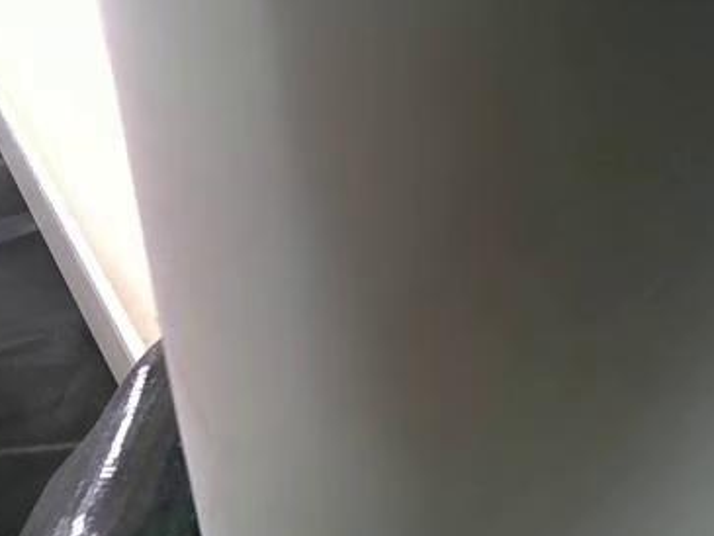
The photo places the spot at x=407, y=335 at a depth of 50 mm.
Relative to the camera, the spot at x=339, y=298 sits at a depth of 50 mm.
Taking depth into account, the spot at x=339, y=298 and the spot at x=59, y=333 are 149 mm apart.
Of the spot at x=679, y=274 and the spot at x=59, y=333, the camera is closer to the spot at x=679, y=274.
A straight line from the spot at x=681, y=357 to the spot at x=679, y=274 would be 6 mm long.
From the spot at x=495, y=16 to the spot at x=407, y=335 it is 20 mm.
